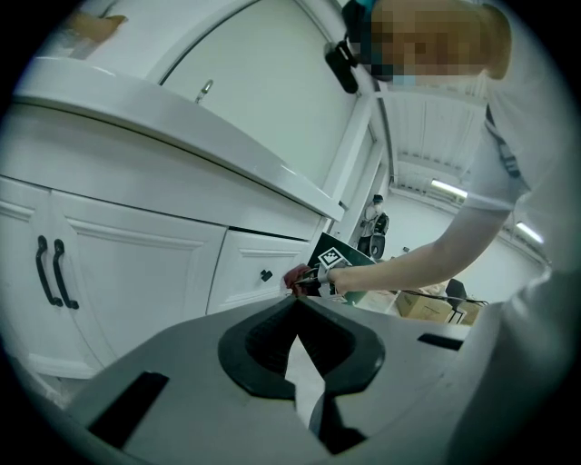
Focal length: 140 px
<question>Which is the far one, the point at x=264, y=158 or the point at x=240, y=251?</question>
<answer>The point at x=240, y=251</answer>
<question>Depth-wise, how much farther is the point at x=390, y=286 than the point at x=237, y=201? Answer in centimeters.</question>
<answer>6.2cm</answer>
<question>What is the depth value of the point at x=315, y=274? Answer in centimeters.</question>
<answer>42.6cm</answer>
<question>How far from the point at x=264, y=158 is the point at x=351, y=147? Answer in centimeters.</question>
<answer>159.7cm</answer>
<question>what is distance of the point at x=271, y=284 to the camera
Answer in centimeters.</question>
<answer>40.9cm</answer>
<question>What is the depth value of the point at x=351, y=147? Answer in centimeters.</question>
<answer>135.3cm</answer>
